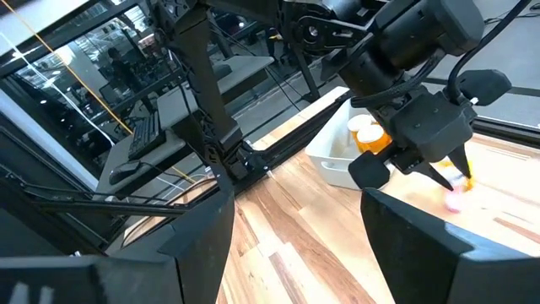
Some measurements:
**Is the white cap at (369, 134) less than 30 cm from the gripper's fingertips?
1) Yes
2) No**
2)

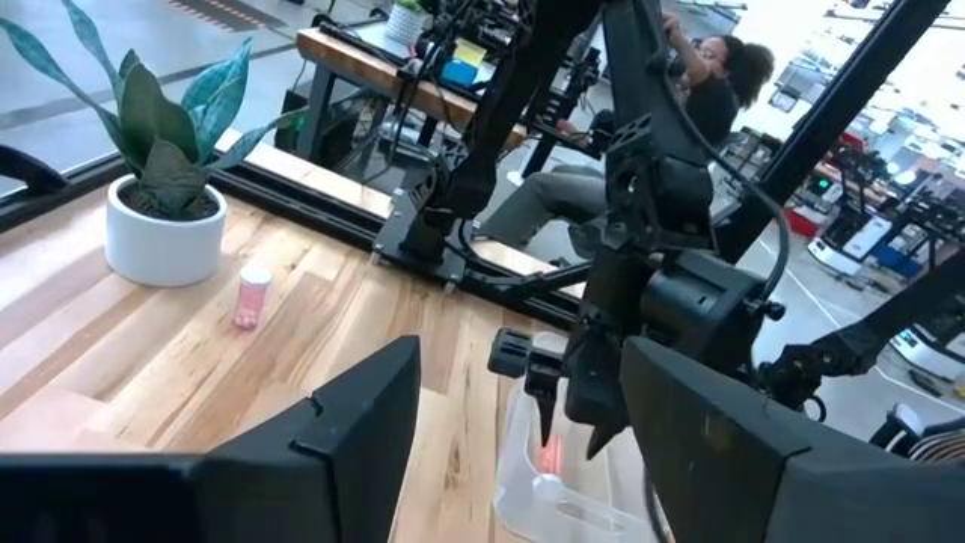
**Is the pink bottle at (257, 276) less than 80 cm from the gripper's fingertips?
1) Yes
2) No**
1)

